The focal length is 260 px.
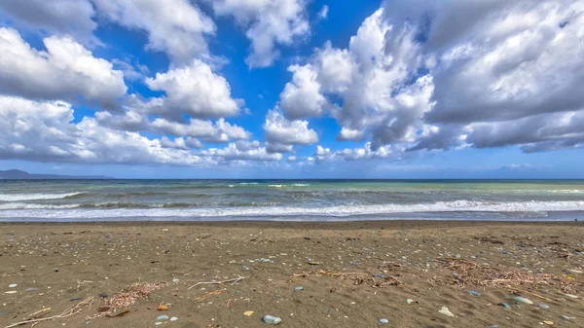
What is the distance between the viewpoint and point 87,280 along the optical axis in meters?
4.67

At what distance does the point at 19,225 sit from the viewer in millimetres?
12047

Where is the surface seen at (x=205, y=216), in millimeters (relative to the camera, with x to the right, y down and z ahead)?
(-5037, 3074, 14930)

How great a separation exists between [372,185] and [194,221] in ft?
139

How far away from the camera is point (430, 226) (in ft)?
38.2

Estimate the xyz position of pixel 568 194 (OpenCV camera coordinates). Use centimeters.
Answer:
(3051, 332, 2812)

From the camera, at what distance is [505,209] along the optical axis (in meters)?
17.5

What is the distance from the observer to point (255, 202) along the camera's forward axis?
65.6 ft

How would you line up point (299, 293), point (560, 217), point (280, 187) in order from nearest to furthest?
point (299, 293)
point (560, 217)
point (280, 187)

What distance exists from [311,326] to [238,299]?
1.28 meters

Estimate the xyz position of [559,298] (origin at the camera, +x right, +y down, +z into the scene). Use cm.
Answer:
(394, 198, 377)

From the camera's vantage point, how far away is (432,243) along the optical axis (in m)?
7.73

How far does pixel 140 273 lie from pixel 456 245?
8.23 meters

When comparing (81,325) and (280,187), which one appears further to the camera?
(280,187)

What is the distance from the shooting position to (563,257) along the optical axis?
6.29m

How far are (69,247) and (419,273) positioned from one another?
9230mm

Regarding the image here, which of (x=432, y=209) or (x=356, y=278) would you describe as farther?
(x=432, y=209)

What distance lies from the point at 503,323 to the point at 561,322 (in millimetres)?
687

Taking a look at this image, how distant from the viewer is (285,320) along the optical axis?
3.21 meters

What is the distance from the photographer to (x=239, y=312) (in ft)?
11.1

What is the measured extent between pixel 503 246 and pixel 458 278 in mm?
4200

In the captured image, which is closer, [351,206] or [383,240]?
[383,240]

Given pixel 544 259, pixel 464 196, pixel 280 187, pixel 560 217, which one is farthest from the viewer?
pixel 280 187
